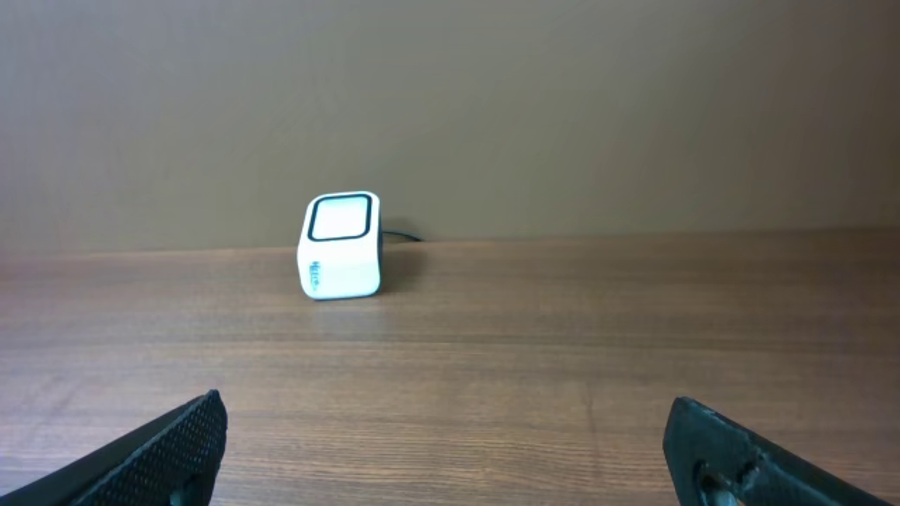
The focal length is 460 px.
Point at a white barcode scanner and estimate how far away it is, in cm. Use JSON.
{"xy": [339, 248], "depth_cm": 50.3}
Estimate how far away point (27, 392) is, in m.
0.41
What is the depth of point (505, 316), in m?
0.46
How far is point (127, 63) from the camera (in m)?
0.57
